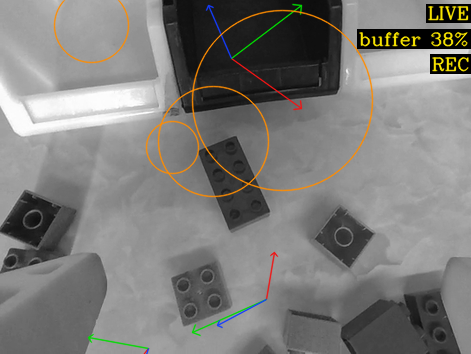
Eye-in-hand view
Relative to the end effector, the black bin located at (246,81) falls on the left.
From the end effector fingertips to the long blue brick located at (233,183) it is 16 cm.
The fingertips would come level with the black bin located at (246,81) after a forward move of 18 cm.
